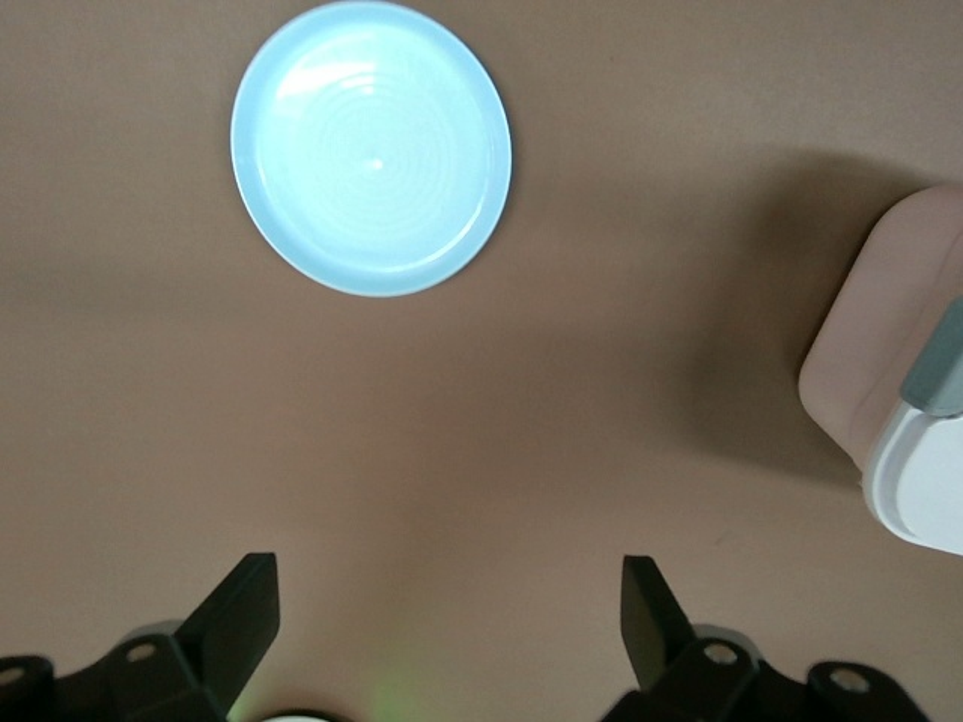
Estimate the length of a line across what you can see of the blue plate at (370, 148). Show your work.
True size ≈ 18.7 cm
Edge pixels: (265, 42), (476, 253)
Size in the image = √((476 − 265)² + (253 − 42)²) = 298 px
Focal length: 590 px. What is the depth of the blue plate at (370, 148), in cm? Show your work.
Distance = focal length × true size ÷ size in the image = 590 × 18.7 ÷ 298 = 37.0 cm
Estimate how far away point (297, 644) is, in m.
0.574
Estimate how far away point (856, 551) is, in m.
0.557
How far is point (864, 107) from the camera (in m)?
0.404
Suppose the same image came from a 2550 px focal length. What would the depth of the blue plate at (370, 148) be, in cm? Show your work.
Distance = focal length × true size ÷ size in the image = 2550 × 18.7 ÷ 298 = 160.0 cm
